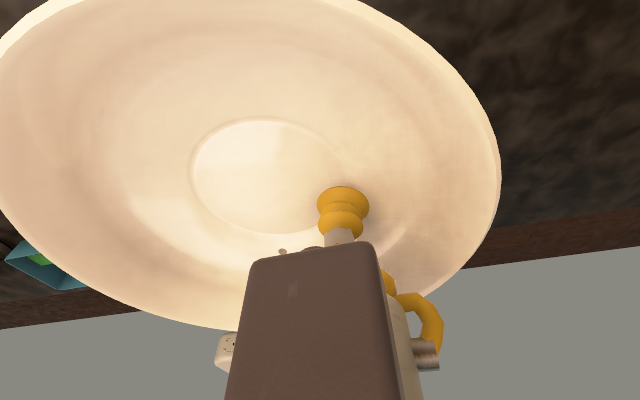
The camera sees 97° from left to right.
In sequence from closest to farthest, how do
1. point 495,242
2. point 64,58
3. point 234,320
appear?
point 64,58 < point 234,320 < point 495,242

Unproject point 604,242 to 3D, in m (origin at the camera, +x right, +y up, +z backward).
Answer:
(2.100, -0.314, -2.089)

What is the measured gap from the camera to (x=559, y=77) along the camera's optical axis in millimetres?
366

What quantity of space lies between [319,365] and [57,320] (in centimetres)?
424.1

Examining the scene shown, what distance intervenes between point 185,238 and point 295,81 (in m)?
0.098

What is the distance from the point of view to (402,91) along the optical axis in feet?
0.267

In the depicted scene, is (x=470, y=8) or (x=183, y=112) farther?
(x=470, y=8)

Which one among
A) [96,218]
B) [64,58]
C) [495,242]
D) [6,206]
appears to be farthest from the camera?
[495,242]

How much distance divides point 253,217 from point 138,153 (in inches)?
2.19

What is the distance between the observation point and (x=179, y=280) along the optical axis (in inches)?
5.74

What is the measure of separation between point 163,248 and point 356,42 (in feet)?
0.423

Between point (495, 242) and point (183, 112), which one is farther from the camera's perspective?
point (495, 242)

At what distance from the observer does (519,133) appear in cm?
42.3

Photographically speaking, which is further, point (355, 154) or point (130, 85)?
point (355, 154)

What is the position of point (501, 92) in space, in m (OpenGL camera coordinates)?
(0.243, 0.144, -0.379)

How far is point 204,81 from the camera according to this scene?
8.8 cm

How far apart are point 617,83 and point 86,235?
573 mm

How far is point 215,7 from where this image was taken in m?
0.057

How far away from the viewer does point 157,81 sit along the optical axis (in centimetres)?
8.6

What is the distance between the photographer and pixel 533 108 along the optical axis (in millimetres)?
395

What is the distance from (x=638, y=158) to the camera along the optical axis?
0.457 metres

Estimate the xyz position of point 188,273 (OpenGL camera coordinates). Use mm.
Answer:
(-69, -39, -149)
